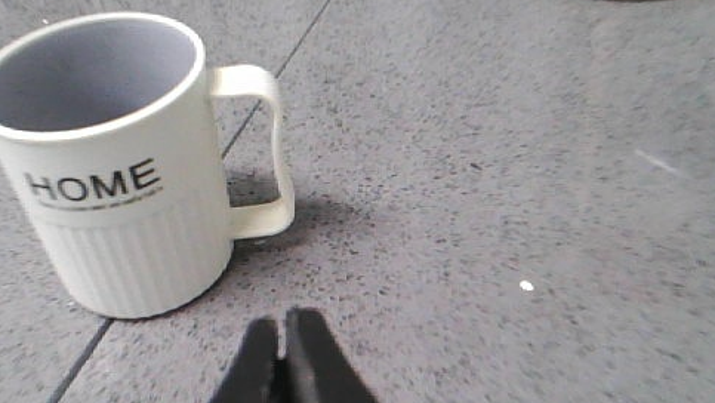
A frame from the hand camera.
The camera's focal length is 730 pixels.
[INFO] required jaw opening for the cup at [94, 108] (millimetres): 100
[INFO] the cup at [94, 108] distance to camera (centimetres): 29.7
